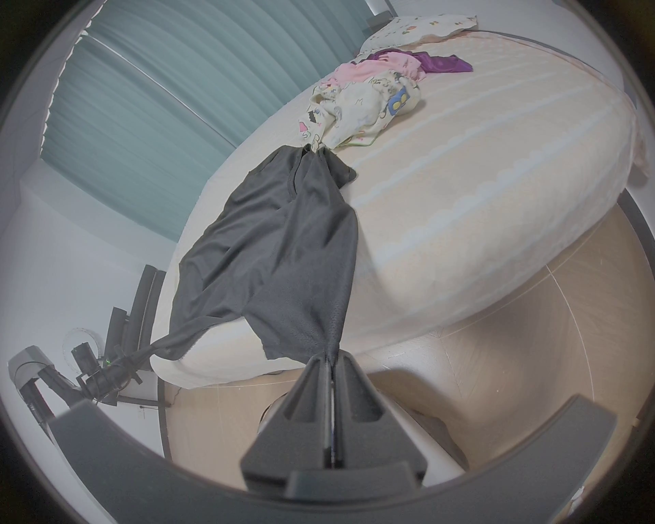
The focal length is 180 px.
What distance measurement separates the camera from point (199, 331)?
0.935 feet

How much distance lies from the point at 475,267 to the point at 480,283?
31 mm

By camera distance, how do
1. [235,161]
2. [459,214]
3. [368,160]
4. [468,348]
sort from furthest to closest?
[235,161], [468,348], [368,160], [459,214]

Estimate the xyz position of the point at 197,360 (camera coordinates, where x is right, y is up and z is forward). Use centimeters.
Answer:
(-27.8, -21.1, 29.5)

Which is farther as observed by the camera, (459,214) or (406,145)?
(406,145)

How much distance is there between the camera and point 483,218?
123 millimetres

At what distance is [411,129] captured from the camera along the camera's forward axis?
0.204m

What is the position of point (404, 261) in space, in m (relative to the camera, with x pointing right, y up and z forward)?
(0.069, 0.001, 0.152)

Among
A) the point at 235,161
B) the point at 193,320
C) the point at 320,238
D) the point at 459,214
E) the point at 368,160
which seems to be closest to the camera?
the point at 459,214

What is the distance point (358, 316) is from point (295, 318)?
63mm

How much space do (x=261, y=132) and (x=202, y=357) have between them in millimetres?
1065

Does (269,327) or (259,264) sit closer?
(269,327)

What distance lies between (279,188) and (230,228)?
0.513ft

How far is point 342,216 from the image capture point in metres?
0.184

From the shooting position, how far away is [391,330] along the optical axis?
191 mm

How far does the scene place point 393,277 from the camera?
15.5cm

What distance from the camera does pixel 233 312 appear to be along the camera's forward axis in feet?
0.812

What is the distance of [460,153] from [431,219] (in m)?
0.098

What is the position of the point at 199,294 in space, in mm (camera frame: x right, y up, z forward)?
(-272, -70, 323)

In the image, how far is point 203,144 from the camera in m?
1.252

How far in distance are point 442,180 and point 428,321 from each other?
0.163 meters

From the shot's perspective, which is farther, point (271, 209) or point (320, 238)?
point (271, 209)

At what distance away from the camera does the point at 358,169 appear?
22.8 cm
